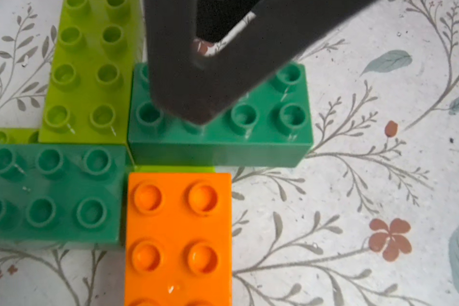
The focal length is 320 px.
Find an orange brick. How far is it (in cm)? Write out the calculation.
Position in the image: (177, 283)
Endpoints: (125, 292), (231, 294)
Size in the image = sqrt((231 - 125)**2 + (294 - 292)**2) = 106 px
Real size ~ 2.8 cm
Distance from the camera = focal length * real size / size in the image = 320 * 2.8 / 106 = 8.5 cm
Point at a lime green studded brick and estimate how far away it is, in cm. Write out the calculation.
Position in the image: (99, 40)
Endpoints: (52, 61), (132, 75)
Size in the image = sqrt((132 - 52)**2 + (75 - 61)**2) = 81 px
Real size ~ 2.8 cm
Distance from the camera = focal length * real size / size in the image = 320 * 2.8 / 81 = 11.1 cm
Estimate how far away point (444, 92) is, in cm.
14.8
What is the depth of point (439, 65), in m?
0.152
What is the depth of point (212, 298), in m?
0.085
